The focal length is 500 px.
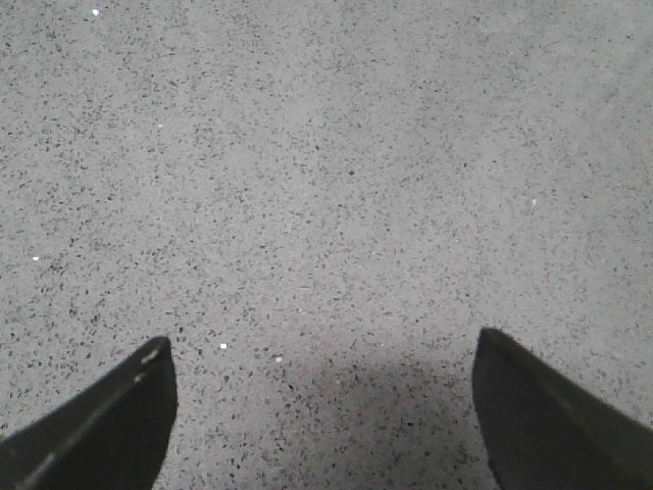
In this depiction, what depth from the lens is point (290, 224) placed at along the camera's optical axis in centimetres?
28.5

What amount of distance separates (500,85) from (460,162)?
7.8 centimetres

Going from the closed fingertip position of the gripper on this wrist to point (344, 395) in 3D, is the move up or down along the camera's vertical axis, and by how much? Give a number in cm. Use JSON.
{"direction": "down", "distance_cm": 4.8}

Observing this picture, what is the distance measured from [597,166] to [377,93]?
152mm

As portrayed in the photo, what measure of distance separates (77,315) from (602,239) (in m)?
0.30

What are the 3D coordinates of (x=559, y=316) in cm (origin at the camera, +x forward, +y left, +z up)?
(28.0, -13.1, -4.6)

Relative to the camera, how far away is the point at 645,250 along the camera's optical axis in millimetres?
306

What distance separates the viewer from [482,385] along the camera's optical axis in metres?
0.11

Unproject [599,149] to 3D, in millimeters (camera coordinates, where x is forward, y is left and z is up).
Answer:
(339, -185, 56)

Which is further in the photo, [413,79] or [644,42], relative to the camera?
[644,42]

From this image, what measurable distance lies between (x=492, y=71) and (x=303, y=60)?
0.14 meters

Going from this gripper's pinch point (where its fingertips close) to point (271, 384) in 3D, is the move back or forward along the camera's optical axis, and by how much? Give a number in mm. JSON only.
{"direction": "forward", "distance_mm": 129}

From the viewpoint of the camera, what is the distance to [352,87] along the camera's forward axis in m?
0.34

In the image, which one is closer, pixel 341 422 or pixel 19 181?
pixel 341 422

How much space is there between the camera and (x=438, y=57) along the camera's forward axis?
1.180 ft

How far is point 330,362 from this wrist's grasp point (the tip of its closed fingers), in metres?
0.14

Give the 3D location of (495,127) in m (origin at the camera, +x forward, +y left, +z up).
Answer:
(0.336, -0.115, 0.071)

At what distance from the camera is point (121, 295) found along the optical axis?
0.26 meters

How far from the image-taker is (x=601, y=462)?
6.7 centimetres

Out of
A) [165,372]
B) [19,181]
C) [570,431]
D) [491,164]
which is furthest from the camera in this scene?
[491,164]

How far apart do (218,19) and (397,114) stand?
0.14 m

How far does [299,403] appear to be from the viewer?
24.3cm

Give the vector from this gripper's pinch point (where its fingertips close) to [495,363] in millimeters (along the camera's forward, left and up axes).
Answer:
(-14, -32, 6)

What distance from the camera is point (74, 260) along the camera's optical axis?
261 millimetres

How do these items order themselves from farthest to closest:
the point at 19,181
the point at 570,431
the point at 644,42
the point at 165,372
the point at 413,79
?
the point at 644,42 > the point at 413,79 > the point at 19,181 > the point at 165,372 > the point at 570,431

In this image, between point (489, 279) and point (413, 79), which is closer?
point (489, 279)

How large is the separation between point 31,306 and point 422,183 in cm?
22.3
